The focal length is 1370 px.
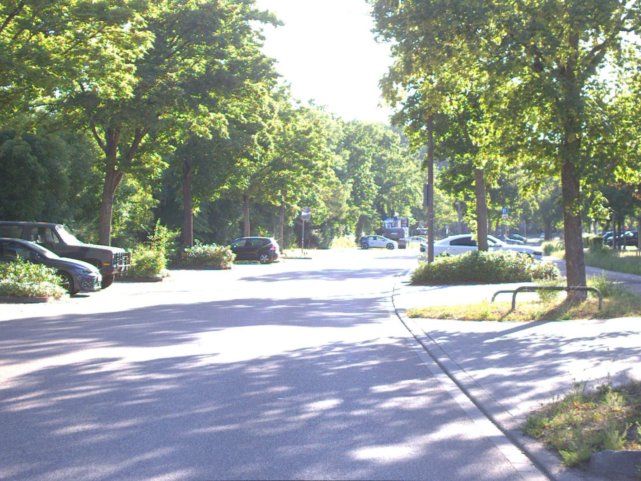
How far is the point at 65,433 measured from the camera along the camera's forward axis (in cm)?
992

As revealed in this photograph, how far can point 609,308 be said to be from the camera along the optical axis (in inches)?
897

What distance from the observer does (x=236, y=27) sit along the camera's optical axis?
47.0 meters

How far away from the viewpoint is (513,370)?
47.3 ft

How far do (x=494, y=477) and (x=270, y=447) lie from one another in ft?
5.56

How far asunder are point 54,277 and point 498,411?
22667mm

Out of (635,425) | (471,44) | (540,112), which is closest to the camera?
(635,425)

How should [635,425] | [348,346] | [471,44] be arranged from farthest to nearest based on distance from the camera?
[471,44] → [348,346] → [635,425]

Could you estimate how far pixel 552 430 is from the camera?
1006 cm

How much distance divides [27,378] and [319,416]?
3838mm

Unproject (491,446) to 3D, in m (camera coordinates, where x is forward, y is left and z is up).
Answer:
(9.58, -1.19, -1.43)

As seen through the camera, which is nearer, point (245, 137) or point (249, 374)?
point (249, 374)

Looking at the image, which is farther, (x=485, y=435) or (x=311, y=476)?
(x=485, y=435)

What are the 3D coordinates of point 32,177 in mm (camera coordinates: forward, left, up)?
(53644, 11278, 2454)

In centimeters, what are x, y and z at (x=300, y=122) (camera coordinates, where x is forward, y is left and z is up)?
(7984, 115, 683)

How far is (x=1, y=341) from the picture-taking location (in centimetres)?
1860

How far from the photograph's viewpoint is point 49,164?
177ft

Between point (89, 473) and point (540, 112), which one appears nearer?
point (89, 473)

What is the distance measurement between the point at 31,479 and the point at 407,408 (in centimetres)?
428

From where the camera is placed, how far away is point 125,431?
1003 centimetres

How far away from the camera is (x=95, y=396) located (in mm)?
12044

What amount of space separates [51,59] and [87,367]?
15.9 metres

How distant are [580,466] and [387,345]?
9208mm
